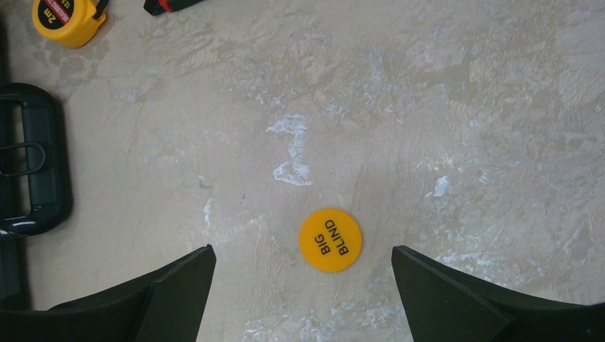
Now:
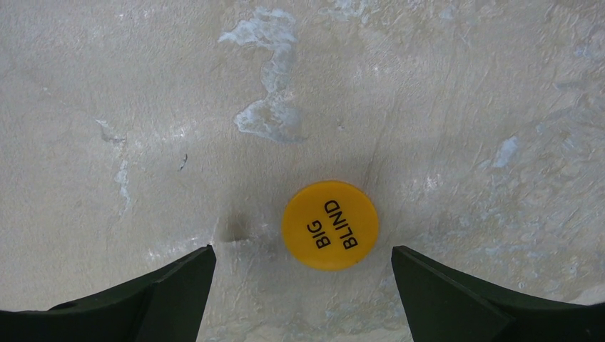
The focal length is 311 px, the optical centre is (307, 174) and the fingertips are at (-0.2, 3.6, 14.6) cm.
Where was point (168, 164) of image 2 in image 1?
[233, 200]
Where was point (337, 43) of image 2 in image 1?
[328, 128]
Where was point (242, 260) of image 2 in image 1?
[273, 265]
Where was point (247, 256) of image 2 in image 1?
[277, 262]
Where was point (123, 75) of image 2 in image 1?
[216, 151]
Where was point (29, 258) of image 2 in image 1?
[146, 262]
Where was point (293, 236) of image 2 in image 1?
[306, 246]
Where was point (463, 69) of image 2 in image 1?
[403, 137]
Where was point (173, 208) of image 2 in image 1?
[233, 228]
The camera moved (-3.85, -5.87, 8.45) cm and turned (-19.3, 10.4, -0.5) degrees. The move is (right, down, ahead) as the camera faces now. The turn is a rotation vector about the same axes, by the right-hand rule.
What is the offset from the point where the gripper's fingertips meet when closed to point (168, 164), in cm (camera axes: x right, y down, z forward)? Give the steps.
Match in image 1: (233, 200)
Lens distortion: small
Without the rotation = (233, 200) rotated by (19.3, -10.4, 0.5) degrees = (166, 90)
Parallax in y = 90 - 164 = -74 px
Pixels from centre = 90 - 174 = -84 px
Depth = (focal length * move down - pixels from centre * move ahead) / parallax = (311 * (-5.87) - (-84) * 8.45) / (-74) = (-1825.57 - (-709.8)) / (-74) = -1115.77 / (-74) = 15.1 cm
Right of the camera = (x - centre x) * depth / focal length = (168 - 307) * 15.1 / 311 = -6.7 cm
Down from the camera = (y - centre y) * depth / focal length = (164 - 174) * 15.1 / 311 = -0.5 cm
Offset = (right, down, depth) - fingertips = (-6.7, -0.5, 15.1) - (-0.2, 3.6, 14.6) = (-6.5, -4.1, 0.5) cm
Between the fingers? no
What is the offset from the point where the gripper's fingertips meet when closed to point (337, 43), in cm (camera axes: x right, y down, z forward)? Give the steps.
Match in image 1: (328, 128)
Lens distortion: small
Without the rotation = (328, 128) rotated by (19.3, -10.4, 0.5) degrees = (271, 10)
Parallax in x = 271 - 337 = -66 px
Pixels from centre = 271 - 307 = -36 px
Depth = (focal length * move right - pixels from centre * move ahead) / parallax = (311 * (-3.85) - (-36) * 8.45) / (-66) = (-1197.35 - (-304.2)) / (-66) = -893.15 / (-66) = 13.5 cm
Right of the camera = (x - centre x) * depth / focal length = (337 - 307) * 13.5 / 311 = 1.3 cm
Down from the camera = (y - centre y) * depth / focal length = (43 - 174) * 13.5 / 311 = -5.7 cm
Offset = (right, down, depth) - fingertips = (1.3, -5.7, 13.5) - (-0.2, 3.6, 14.6) = (1.5, -9.3, -1.1) cm
Between the fingers? no
